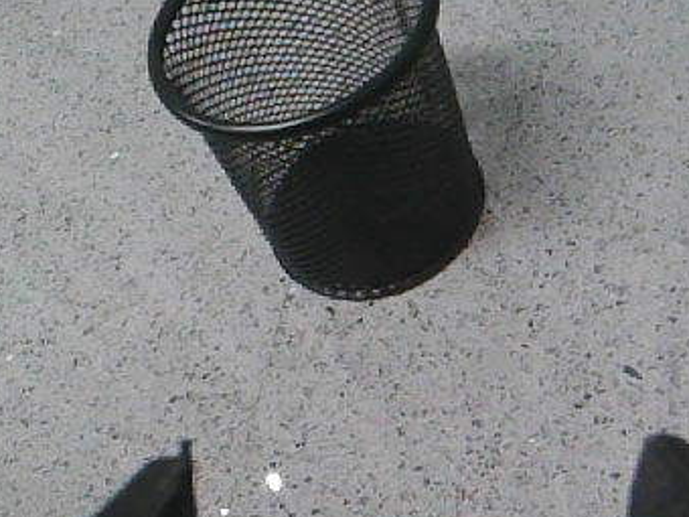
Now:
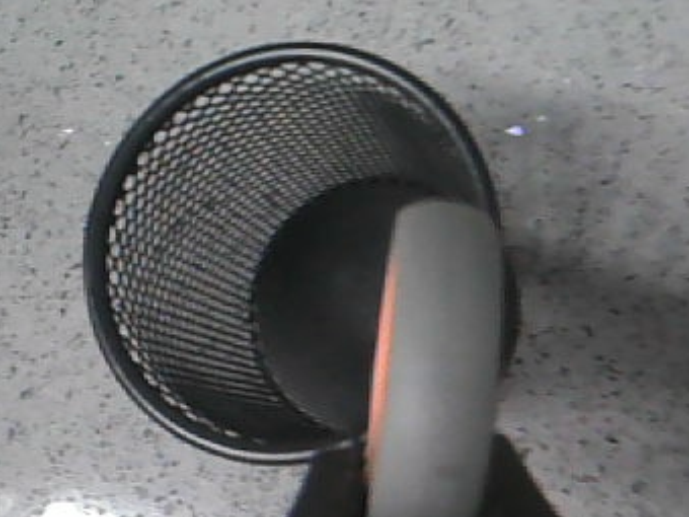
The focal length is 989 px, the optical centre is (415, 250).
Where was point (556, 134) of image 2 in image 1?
[492, 68]
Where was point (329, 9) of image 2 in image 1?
hidden
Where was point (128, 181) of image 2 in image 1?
[175, 25]
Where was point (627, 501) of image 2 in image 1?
[596, 280]
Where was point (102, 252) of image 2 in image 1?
[159, 57]
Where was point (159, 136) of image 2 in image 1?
out of view
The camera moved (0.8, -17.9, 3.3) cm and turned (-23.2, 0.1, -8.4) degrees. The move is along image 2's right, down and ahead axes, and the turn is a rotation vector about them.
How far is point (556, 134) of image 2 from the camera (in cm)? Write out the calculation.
Same point in image 1: (492, 68)
Lens distortion: small
Corrected for the turn = (492, 68) rotated by (23.2, -0.1, 8.4) degrees = (567, -389)
Disparity in y = -389 - 134 = -523 px
Pixels from centre = -389 - 250 = -639 px
Depth = (focal length · move down - pixels from centre · move ahead) / disparity = (989 · (-17.9) - (-639) · 3.3) / (-523) = (-17703.1 - (-2108.7)) / (-523) = -15594.4 / (-523) = 29.8 cm
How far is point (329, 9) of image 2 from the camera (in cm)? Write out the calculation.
Same point in image 1: hidden, so can't triangulate
Depth by eye ≈ 32.0 cm
